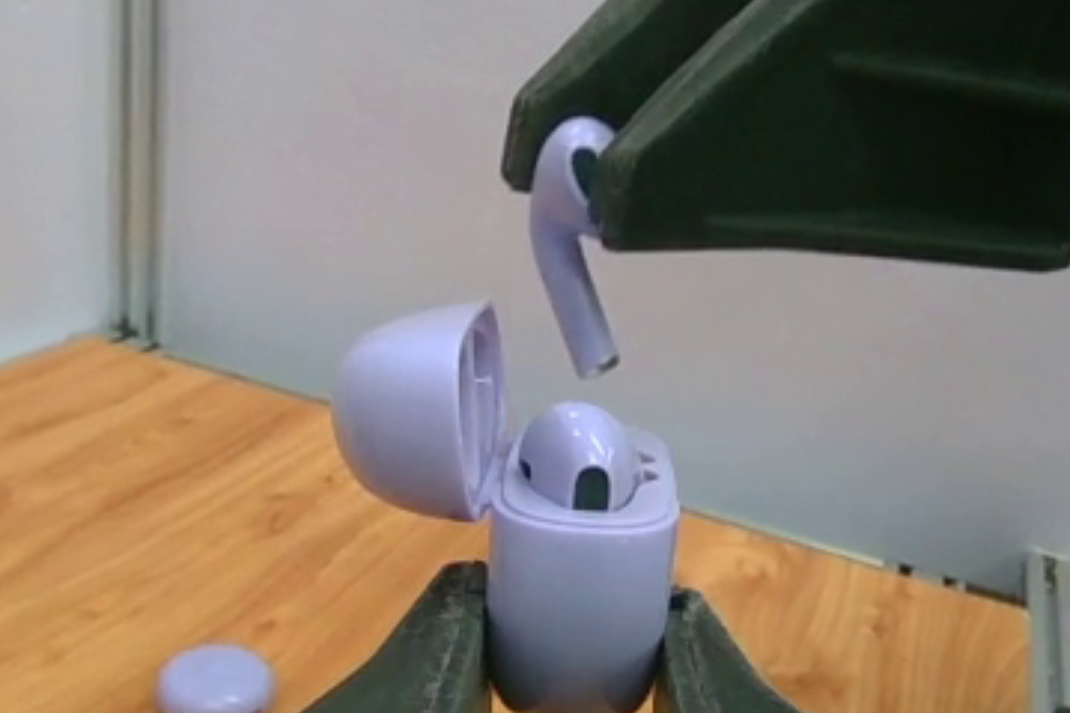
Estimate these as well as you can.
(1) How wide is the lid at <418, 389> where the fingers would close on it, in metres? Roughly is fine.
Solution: Close to 0.02 m.
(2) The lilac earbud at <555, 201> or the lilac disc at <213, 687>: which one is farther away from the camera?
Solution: The lilac disc, it's more distant.
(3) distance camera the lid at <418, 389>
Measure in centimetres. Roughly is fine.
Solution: Its depth is about 12 cm.
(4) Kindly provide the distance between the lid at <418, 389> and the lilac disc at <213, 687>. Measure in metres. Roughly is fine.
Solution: Close to 0.41 m.
